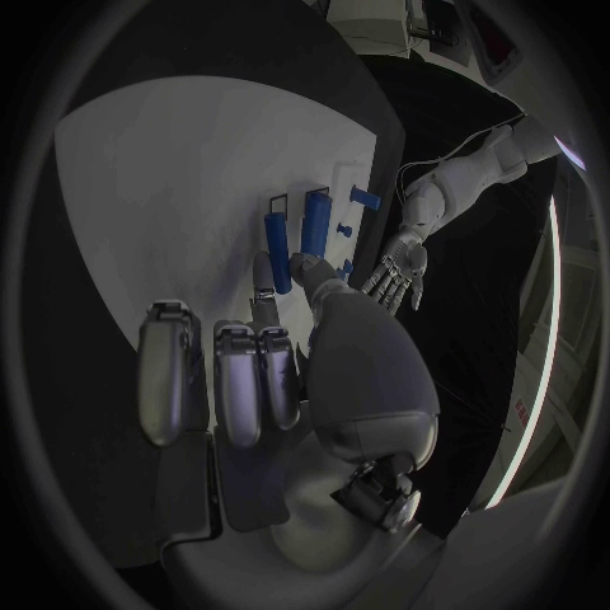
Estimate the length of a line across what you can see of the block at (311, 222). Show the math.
Physical span ≈ 2.4 cm
Edges: (302, 221), (328, 224)
Span in the image = √((328 - 302)² + (224 - 221)²) = 26 px
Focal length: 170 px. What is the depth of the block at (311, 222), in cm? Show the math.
Distance = focal length · physical span / span in the image = 170 · 2.4 / 26 = 15.7 cm
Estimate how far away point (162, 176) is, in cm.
6.1
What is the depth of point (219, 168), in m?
0.085
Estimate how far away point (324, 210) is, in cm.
14.3
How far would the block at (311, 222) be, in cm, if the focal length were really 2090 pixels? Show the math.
Distance = focal length · physical span / span in the image = 2090 · 2.4 / 26 = 192.9 cm
